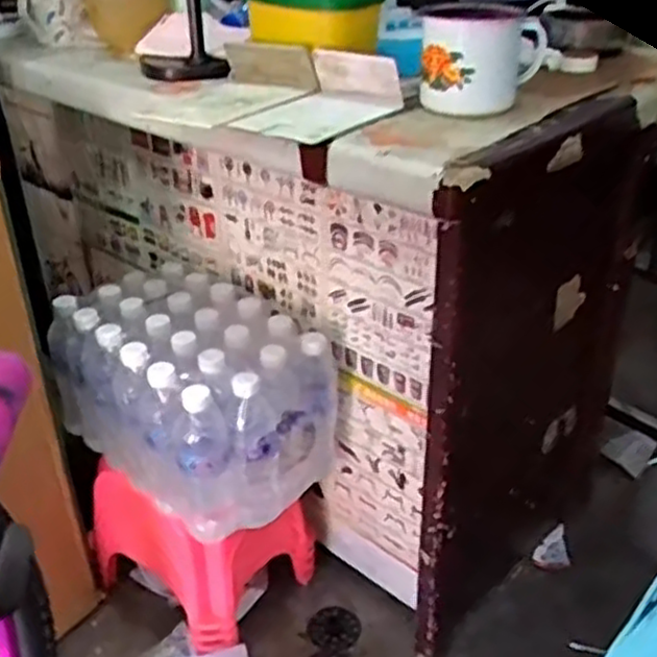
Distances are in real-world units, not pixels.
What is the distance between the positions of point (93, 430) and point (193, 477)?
26.2cm

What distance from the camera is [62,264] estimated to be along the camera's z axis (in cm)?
152.8

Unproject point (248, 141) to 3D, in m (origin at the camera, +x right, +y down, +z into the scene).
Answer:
(-0.081, -0.189, 0.786)

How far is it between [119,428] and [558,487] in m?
0.682

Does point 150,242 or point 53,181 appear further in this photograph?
point 53,181

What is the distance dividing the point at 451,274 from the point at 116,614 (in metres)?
0.748

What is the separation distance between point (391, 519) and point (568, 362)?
1.187ft

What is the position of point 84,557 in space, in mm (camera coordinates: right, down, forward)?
(-351, 330, 1123)

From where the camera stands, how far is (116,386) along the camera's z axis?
986 mm

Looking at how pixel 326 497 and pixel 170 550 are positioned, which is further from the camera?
pixel 326 497

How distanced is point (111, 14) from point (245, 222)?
1.104 ft

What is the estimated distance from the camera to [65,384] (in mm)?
1094

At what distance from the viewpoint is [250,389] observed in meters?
0.910

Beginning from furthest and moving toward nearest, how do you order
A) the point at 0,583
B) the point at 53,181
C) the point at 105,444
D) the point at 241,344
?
1. the point at 53,181
2. the point at 105,444
3. the point at 241,344
4. the point at 0,583

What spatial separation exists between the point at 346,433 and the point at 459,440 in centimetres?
15.8

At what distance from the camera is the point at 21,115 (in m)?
1.409

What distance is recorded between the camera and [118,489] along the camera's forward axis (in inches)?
42.45

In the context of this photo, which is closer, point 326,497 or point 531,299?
point 531,299

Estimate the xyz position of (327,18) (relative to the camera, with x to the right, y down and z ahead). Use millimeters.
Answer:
(-1, -333, 832)

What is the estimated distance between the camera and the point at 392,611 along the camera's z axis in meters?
1.185

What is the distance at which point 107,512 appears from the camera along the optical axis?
112.9 centimetres

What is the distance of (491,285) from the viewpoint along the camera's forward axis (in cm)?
103.7

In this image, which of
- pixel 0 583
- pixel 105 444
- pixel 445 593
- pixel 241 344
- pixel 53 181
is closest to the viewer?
pixel 0 583
